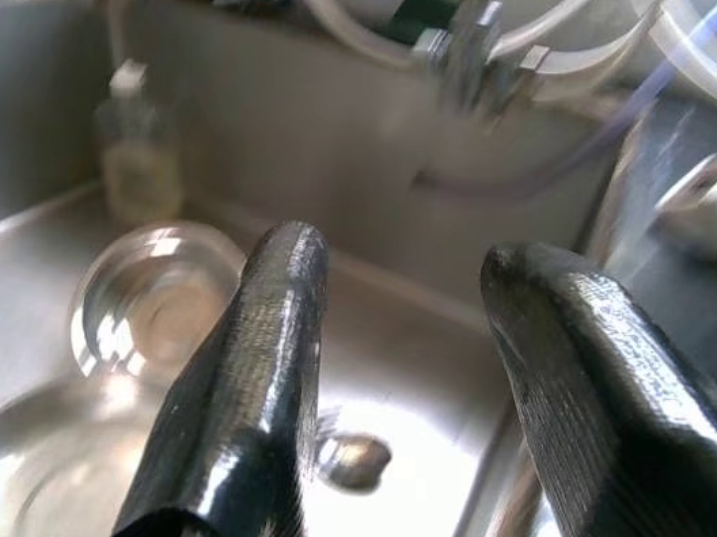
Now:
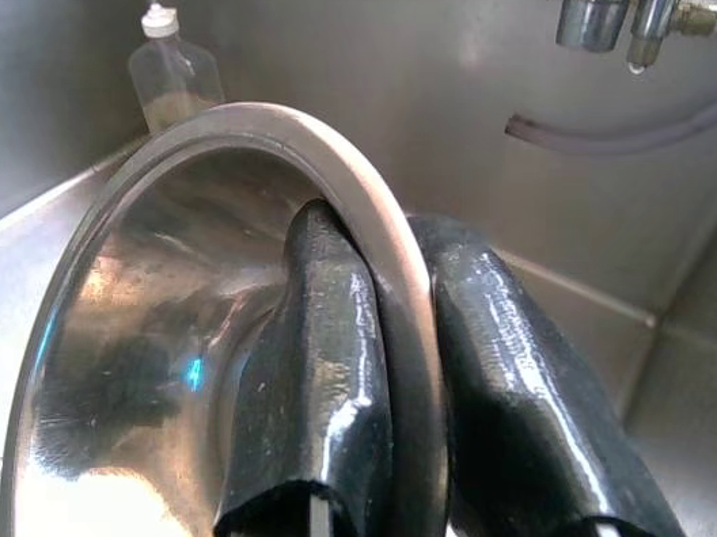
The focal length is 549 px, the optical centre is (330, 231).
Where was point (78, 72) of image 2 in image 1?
[43, 120]
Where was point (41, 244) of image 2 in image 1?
out of view
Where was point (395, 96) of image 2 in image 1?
[324, 157]
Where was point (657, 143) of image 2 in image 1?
[519, 196]
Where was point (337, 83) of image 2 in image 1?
[275, 144]
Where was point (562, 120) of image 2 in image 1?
[452, 177]
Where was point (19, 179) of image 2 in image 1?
out of view
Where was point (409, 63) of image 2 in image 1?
[335, 130]
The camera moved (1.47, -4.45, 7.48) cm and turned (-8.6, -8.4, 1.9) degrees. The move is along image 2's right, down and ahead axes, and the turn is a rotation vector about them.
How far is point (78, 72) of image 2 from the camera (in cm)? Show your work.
Same point in image 1: (43, 120)
Lens distortion: small
Without the rotation = (43, 120) rotated by (8.6, 8.4, -1.9) degrees = (125, 49)
Parallax in x = 125 - 78 = 47 px
Pixels from centre = 125 - 330 = -205 px
Depth = (focal length · move right - pixels from centre · move ahead) / parallax = (549 · 1.47 - (-205) · 7.48) / 47 = (807.03 - (-1533.4)) / 47 = 2340.43 / 47 = 49.8 cm
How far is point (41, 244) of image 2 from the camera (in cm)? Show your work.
Same point in image 1: out of view, so can't triangulate
Estimated depth ≈ 50.4 cm
